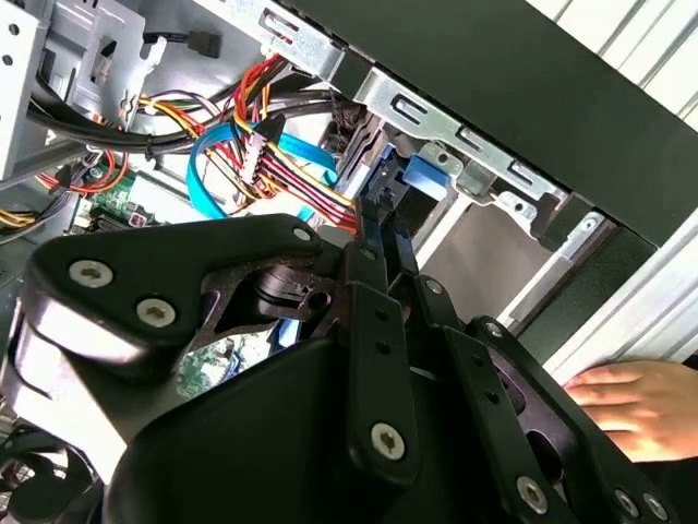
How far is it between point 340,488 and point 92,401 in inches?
1.55

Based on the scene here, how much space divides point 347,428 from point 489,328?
7.1 centimetres

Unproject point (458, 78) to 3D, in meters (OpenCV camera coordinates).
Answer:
(0.034, -0.056, 0.131)

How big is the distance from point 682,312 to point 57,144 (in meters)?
0.491

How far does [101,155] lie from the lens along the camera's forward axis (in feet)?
0.952

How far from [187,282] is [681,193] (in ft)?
0.527

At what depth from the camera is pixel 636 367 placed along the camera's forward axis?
0.387m

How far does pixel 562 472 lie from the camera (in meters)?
0.092

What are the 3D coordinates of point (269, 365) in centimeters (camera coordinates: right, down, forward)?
(-1.4, 1.9, 7.8)

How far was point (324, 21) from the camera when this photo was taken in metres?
0.125

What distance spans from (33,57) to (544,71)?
0.164 meters

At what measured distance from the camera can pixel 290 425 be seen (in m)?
0.068

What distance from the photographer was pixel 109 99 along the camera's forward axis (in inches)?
9.50

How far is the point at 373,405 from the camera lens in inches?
2.72

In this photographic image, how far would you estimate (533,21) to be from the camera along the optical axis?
0.407ft

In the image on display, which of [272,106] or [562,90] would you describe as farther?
[272,106]

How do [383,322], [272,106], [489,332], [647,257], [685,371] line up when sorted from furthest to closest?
[685,371] → [272,106] → [647,257] → [489,332] → [383,322]

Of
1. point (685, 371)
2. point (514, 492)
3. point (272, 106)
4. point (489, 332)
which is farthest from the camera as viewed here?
point (685, 371)

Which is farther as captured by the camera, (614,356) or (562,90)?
(614,356)

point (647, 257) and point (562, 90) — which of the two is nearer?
point (562, 90)

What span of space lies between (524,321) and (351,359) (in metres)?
0.118

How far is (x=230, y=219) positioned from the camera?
10.2 centimetres

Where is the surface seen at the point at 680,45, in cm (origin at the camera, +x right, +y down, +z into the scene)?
(22.0, -14.2, 28.3)
